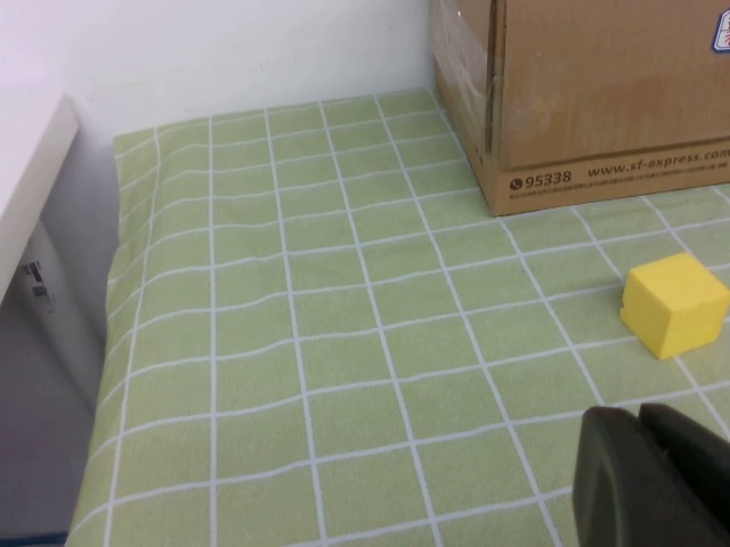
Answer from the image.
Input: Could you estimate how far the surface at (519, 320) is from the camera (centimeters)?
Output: Estimated at 39.1 cm.
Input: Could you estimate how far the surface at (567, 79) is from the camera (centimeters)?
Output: Estimated at 39.3 cm.
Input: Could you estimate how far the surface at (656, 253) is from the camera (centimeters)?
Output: Estimated at 42.6 cm.
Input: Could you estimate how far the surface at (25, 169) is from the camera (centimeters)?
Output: Estimated at 51.5 cm.
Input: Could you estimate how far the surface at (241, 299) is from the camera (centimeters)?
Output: Estimated at 42.2 cm.
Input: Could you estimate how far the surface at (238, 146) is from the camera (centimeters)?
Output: Estimated at 56.5 cm.
